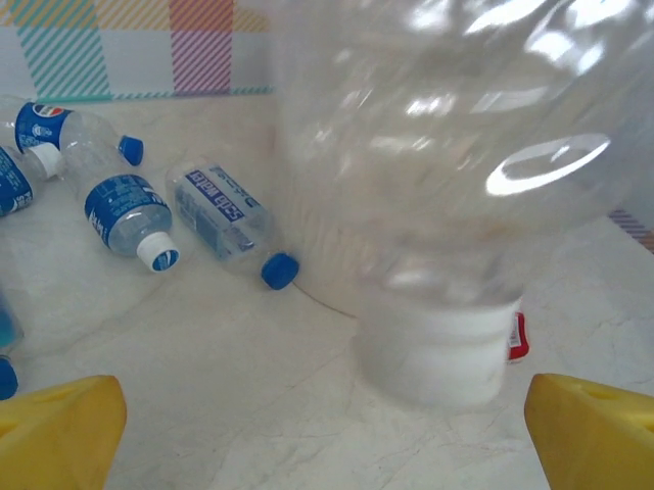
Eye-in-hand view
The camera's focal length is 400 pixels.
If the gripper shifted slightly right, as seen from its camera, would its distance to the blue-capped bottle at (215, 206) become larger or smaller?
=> larger
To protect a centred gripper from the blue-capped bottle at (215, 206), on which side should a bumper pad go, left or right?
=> left
